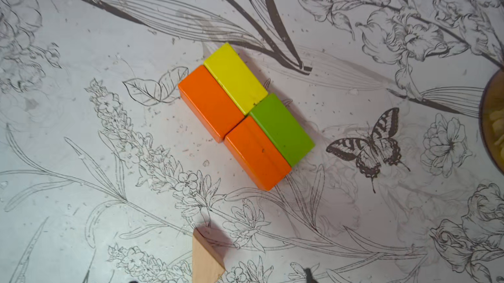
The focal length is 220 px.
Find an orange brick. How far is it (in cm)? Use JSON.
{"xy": [265, 166], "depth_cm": 19.7}
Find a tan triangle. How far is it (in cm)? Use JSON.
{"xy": [208, 268], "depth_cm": 18.9}
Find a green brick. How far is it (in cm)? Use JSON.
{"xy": [274, 118], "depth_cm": 20.1}
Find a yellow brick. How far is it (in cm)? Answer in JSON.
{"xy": [224, 64], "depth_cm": 20.1}
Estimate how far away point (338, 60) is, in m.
0.24
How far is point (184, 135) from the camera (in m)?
0.22
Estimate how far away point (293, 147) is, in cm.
20.0
